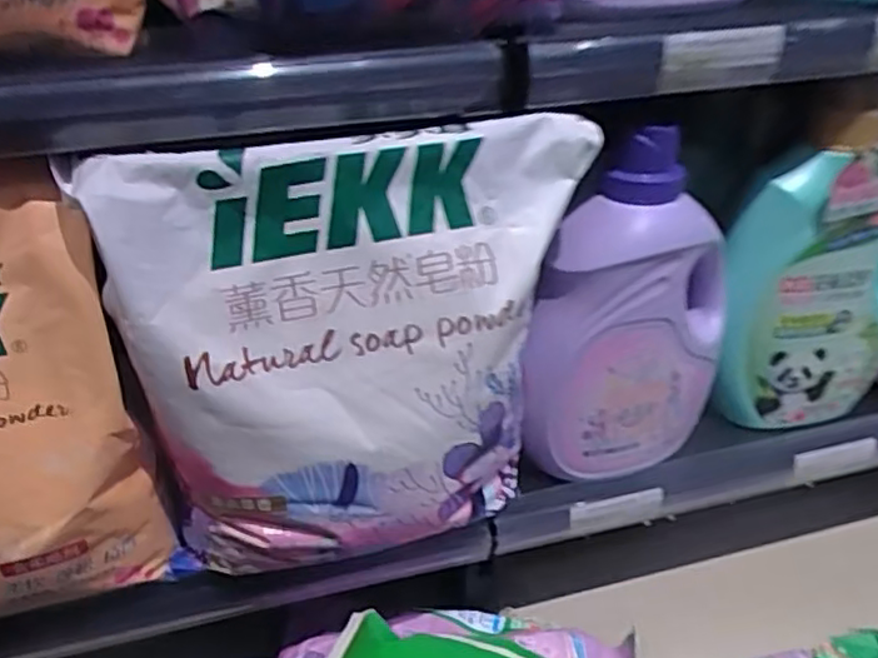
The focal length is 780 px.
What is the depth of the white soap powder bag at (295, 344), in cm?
53.6
